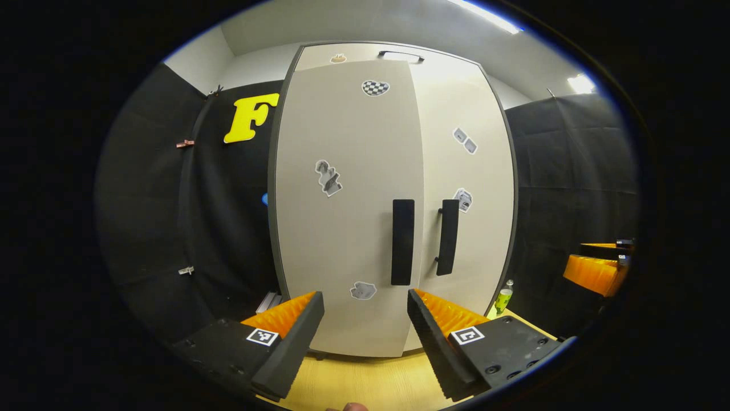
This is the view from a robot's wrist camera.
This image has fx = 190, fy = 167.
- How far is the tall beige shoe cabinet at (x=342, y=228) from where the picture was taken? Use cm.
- 29.7 cm
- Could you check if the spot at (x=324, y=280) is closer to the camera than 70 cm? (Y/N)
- Y
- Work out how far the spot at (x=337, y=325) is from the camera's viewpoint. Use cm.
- 31.4 cm
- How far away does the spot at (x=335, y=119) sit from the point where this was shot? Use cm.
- 28.1 cm
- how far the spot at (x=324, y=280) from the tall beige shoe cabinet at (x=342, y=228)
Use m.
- 0.121 m
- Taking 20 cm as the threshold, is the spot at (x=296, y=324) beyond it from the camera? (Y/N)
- N
